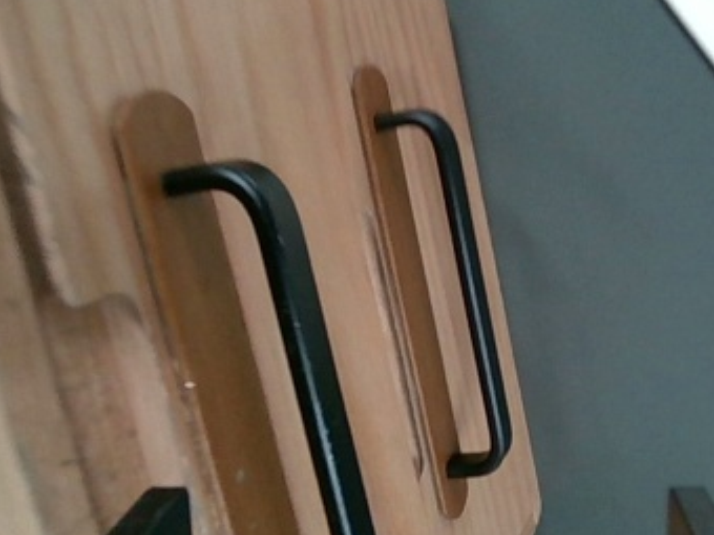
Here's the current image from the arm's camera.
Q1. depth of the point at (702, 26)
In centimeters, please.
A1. 38.8 centimeters.

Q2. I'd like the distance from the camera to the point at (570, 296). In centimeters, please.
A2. Its depth is about 46.3 centimeters.

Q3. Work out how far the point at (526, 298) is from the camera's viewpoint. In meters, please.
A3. Roughly 0.476 meters.

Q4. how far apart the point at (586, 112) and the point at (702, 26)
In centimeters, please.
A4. Close to 7.5 centimeters.

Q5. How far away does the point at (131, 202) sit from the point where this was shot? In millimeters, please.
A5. Roughly 209 millimeters from the viewpoint.

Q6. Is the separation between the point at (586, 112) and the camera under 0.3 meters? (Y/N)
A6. N

